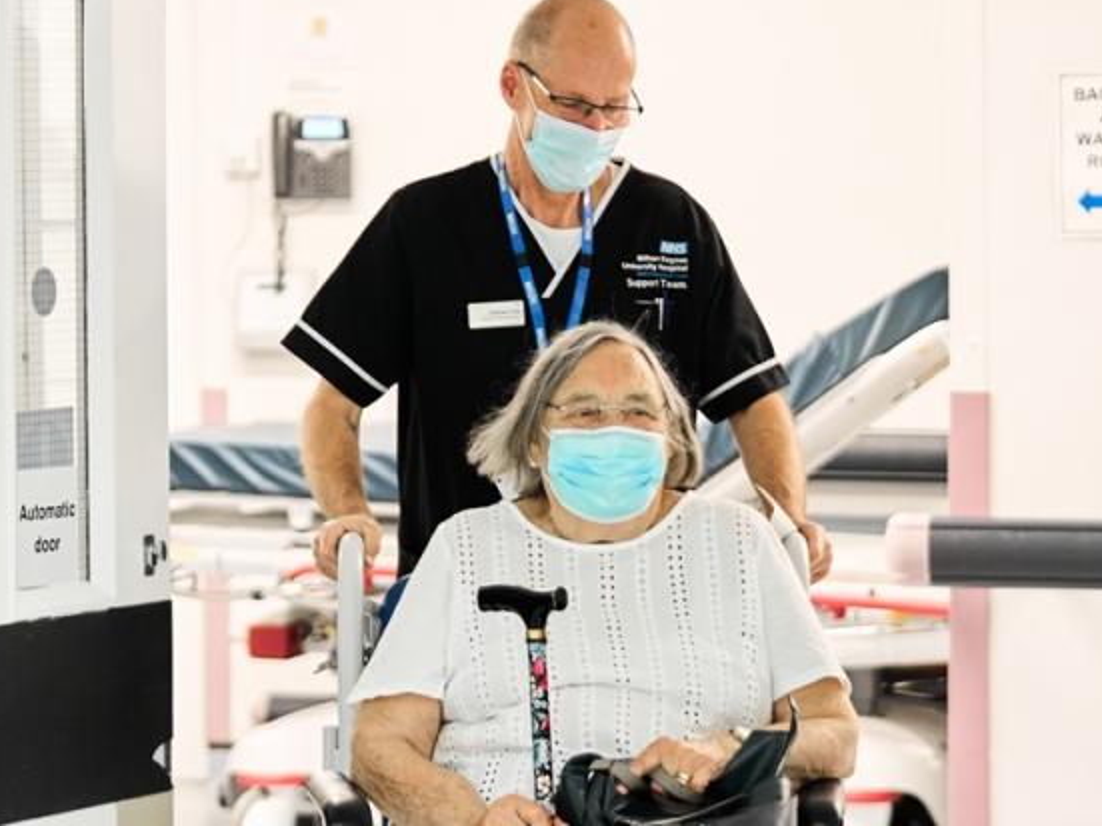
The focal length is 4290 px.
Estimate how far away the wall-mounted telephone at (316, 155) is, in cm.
1238.3
